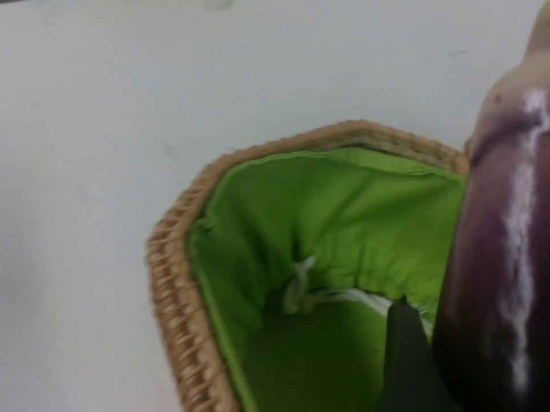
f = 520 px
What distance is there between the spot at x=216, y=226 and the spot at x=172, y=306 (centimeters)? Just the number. 4.8
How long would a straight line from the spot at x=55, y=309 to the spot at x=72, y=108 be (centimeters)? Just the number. 20.0
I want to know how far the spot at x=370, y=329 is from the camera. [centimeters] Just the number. 30.8
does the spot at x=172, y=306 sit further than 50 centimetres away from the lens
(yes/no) No.
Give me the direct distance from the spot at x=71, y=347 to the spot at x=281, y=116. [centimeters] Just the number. 25.2
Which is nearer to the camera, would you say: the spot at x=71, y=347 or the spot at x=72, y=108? spot at x=71, y=347
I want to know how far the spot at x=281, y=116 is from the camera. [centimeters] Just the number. 46.5
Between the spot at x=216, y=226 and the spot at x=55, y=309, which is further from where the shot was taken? spot at x=55, y=309
